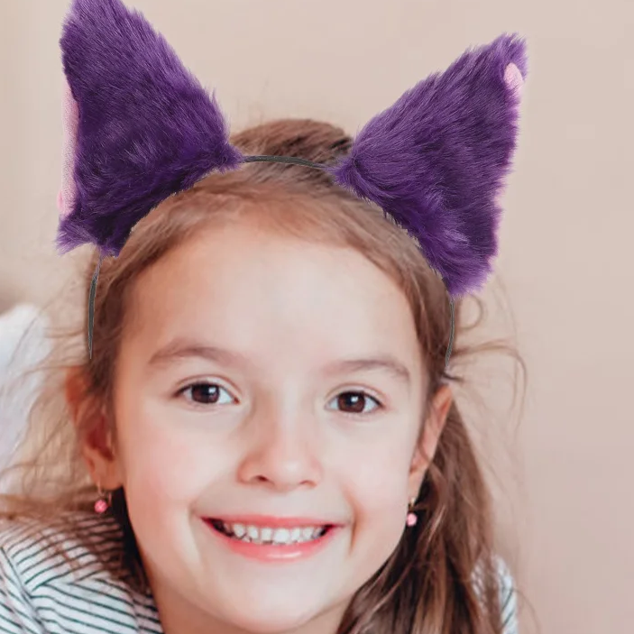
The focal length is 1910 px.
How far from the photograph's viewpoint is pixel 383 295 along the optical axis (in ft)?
3.12

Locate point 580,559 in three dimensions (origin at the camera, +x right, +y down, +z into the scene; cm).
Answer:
(35, 32, 252)

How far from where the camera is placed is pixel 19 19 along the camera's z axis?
3448 mm

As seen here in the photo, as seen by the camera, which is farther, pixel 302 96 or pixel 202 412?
pixel 302 96

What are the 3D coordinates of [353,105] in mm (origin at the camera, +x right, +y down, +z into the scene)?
(53, -302, 2784)

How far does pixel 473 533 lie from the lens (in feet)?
3.56

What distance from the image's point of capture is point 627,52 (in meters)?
2.57

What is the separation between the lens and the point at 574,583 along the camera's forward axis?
2517mm

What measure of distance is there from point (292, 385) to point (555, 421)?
5.54 ft

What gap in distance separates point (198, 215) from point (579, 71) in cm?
172

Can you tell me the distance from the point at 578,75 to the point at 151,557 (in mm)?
1776

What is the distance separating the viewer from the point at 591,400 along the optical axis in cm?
255

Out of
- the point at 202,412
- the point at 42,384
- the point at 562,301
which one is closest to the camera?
the point at 202,412

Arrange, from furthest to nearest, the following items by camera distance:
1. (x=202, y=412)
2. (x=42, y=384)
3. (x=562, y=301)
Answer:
1. (x=562, y=301)
2. (x=42, y=384)
3. (x=202, y=412)

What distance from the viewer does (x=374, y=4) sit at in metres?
2.79

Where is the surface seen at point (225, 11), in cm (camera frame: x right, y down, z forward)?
(-14, -46, 294)

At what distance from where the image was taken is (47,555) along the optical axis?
3.34ft

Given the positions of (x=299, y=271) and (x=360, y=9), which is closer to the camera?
(x=299, y=271)

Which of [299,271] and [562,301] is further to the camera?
[562,301]

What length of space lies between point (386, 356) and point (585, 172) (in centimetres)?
169

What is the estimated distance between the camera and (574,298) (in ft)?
8.48

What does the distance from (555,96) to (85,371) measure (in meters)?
1.67

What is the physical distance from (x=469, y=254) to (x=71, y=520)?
27 centimetres
